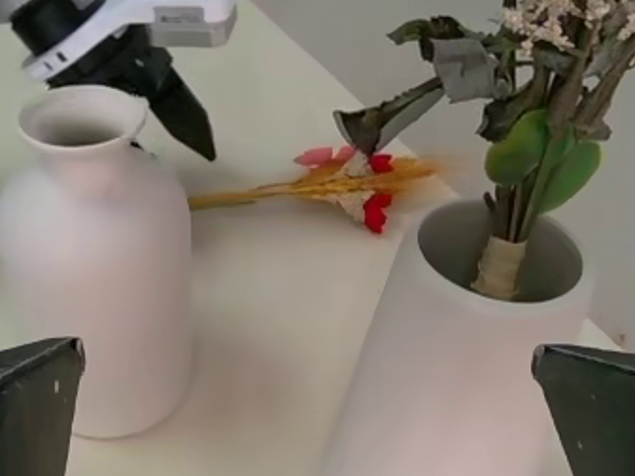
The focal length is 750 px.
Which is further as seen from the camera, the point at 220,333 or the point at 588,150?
the point at 220,333

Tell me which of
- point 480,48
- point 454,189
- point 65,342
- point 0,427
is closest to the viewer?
point 0,427

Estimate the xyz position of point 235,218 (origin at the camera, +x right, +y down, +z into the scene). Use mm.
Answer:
(-51, -12, 456)

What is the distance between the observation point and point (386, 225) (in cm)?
46.7

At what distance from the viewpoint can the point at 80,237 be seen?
0.26m

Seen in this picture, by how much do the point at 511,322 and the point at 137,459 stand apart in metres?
0.18

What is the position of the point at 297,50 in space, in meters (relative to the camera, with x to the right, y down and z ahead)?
(-0.018, -0.161, 0.654)

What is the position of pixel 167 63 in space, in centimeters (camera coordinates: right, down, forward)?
(-8.1, -9.3, 40.0)

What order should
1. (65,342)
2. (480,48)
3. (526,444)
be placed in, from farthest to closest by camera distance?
(526,444) > (480,48) > (65,342)

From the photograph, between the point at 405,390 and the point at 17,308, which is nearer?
the point at 405,390

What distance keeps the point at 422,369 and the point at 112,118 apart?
14.6 cm

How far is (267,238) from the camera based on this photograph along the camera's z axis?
0.44 meters

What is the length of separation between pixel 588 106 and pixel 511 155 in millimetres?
23

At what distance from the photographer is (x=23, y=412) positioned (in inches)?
2.94

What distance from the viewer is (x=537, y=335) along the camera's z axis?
0.21 meters

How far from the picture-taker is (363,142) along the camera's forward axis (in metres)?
0.20

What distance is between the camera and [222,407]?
13.41 inches

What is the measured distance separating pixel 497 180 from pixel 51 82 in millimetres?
252

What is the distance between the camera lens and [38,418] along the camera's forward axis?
80mm

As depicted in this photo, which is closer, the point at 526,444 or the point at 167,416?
the point at 526,444

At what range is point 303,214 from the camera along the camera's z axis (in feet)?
1.53

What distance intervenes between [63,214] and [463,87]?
14.2 cm

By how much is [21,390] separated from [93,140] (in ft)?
0.72
